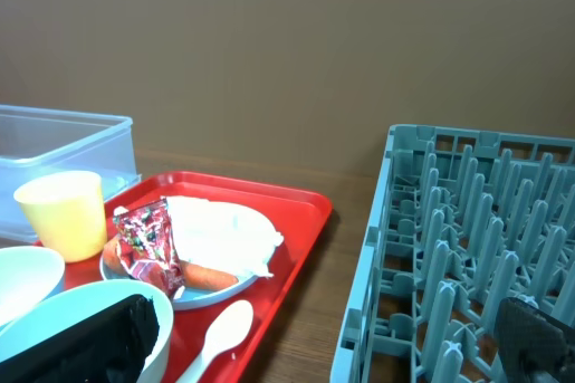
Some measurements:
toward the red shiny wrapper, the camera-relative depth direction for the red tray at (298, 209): closer
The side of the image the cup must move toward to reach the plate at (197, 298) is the right.
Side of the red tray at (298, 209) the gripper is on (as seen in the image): right
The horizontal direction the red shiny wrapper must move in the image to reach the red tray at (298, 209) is right.
